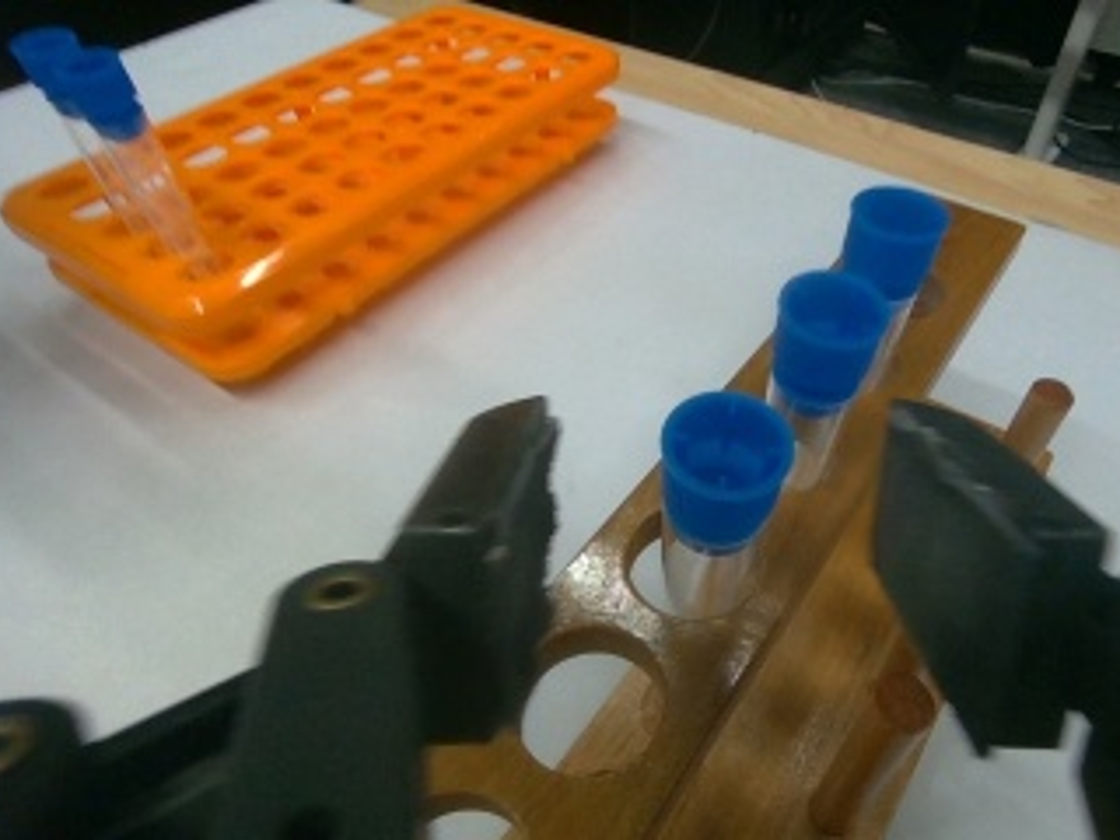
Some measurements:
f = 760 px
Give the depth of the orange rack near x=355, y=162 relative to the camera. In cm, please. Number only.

30

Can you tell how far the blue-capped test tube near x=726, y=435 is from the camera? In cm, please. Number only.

10

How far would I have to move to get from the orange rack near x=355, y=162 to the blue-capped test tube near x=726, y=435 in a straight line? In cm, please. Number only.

25

